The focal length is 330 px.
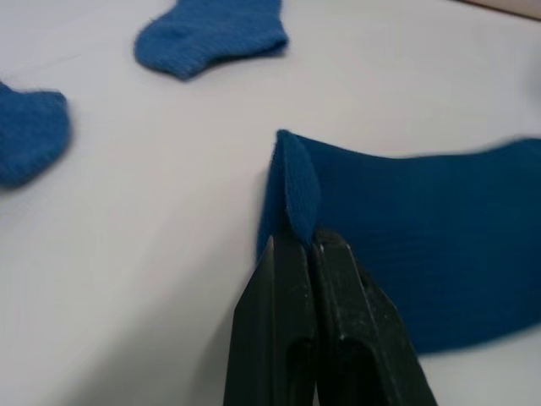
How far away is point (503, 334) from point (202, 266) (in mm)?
94

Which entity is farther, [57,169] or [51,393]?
[57,169]

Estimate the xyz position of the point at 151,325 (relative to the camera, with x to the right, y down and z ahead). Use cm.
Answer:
(-3.3, 3.4, 9.1)

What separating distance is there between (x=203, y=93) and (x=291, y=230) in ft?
0.362

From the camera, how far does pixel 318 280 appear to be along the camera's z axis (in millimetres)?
68

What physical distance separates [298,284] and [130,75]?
0.504 feet

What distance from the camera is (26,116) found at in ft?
0.425

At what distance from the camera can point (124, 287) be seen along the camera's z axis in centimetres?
9.7

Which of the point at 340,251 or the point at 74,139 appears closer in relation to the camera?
the point at 340,251

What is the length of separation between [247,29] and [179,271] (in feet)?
0.522

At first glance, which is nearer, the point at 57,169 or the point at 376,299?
the point at 376,299

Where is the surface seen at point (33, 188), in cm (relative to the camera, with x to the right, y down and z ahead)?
(-8.5, -0.5, 11.9)

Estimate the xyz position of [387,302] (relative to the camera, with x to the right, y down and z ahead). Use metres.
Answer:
(0.023, 0.020, 0.065)

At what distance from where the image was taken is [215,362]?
0.088 metres

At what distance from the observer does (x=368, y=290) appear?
6.7 centimetres

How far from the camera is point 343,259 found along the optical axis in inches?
2.81

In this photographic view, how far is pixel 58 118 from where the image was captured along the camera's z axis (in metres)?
0.135

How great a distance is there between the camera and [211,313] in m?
0.094

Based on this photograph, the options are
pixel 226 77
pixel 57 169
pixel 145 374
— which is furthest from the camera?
pixel 226 77

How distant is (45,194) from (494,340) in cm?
15.5

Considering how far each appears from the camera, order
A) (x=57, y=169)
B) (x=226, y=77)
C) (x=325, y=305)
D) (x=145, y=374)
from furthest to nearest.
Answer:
(x=226, y=77) → (x=57, y=169) → (x=145, y=374) → (x=325, y=305)

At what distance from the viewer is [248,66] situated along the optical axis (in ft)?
0.616

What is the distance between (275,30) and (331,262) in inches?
7.01
